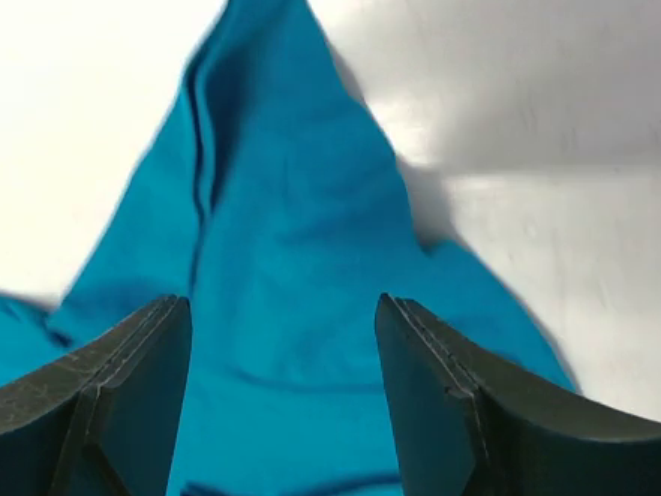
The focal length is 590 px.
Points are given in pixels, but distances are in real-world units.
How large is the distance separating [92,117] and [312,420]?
0.498 feet

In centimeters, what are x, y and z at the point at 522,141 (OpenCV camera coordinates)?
(5.3, -2.9, 16.6)

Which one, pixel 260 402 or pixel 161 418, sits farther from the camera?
pixel 260 402

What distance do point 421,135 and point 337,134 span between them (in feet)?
0.085

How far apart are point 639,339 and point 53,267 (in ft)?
0.753

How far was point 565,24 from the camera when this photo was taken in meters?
0.147

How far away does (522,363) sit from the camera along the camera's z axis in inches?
8.18

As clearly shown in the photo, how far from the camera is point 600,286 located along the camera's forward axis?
183mm

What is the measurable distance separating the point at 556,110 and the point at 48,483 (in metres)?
0.145

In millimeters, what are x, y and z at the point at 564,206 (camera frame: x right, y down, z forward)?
(66, -12, 173)

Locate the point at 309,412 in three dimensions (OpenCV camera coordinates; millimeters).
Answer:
(-9, 70, 253)

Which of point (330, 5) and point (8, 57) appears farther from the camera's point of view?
point (8, 57)

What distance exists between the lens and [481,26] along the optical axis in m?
0.152

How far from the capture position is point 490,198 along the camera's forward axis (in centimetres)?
17.8

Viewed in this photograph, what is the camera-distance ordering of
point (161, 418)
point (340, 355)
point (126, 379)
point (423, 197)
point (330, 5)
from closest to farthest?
point (126, 379), point (161, 418), point (330, 5), point (423, 197), point (340, 355)

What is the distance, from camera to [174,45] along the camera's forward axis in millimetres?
179

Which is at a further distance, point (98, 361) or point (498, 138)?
point (498, 138)

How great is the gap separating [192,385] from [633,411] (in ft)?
0.571

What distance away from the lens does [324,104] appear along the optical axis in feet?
0.582

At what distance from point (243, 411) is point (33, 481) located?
21.1cm

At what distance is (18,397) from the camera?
0.079m

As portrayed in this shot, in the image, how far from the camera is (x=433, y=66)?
0.161 m

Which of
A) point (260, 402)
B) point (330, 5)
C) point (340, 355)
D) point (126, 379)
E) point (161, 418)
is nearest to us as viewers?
point (126, 379)
